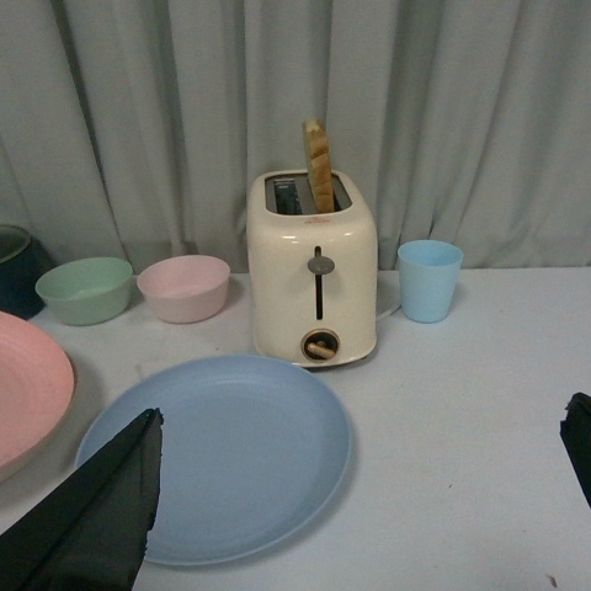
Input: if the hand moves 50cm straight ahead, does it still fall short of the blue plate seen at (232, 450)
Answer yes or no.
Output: No
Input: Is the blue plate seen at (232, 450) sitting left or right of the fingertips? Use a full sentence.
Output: Horizontally, the blue plate seen at (232, 450) is offset from the gripper to the left.
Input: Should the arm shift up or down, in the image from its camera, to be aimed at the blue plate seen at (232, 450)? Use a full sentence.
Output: The gripper, to aim squarely at the blue plate seen at (232, 450), must move in the image down.
